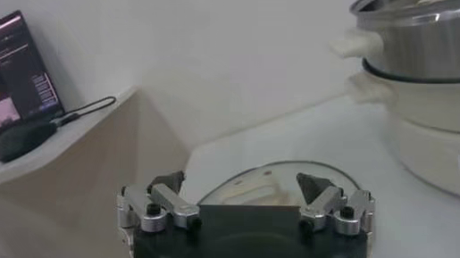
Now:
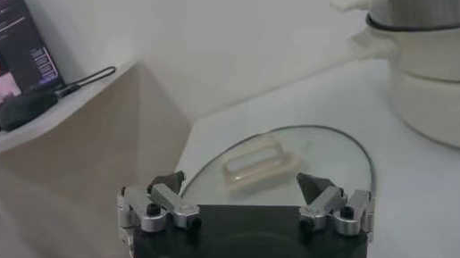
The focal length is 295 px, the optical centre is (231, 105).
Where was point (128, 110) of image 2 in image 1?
[126, 136]
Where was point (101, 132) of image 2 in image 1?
[98, 158]
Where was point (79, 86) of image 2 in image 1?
[78, 115]
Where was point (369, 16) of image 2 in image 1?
[365, 60]
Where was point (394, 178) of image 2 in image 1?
[391, 223]
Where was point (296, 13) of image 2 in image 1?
[295, 47]
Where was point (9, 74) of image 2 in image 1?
[9, 99]
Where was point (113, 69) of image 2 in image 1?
[113, 99]
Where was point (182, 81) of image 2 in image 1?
[181, 109]
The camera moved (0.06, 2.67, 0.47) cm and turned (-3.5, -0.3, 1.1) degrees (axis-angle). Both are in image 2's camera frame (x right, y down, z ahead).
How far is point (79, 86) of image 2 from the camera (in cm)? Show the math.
Match in image 1: (78, 115)
Lens distortion: small
Corrected for the turn = (78, 115) rotated by (3.5, 0.3, -1.1) degrees = (80, 100)
Disparity in y = 100 − 86 = 14 px
Pixels from centre = 100 − 105 = -5 px
Depth = (focal length × move down − pixels from centre × move ahead) ÷ disparity = (295 × 2.67 − (-5) × 0.47) ÷ 14 = (787.65 − (-2.35)) ÷ 14 = 790 ÷ 14 = 56.4 cm
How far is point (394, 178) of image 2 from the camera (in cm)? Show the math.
Match in image 1: (391, 223)
Lens distortion: small
Corrected for the turn = (391, 223) rotated by (3.5, 0.3, -1.1) degrees = (392, 200)
Disparity in y = 200 − 178 = 22 px
Pixels from centre = 200 − 105 = 95 px
Depth = (focal length × move down − pixels from centre × move ahead) ÷ disparity = (295 × 2.67 − 95 × 0.47) ÷ 22 = (787.65 − 44.65) ÷ 22 = 743 ÷ 22 = 33.8 cm
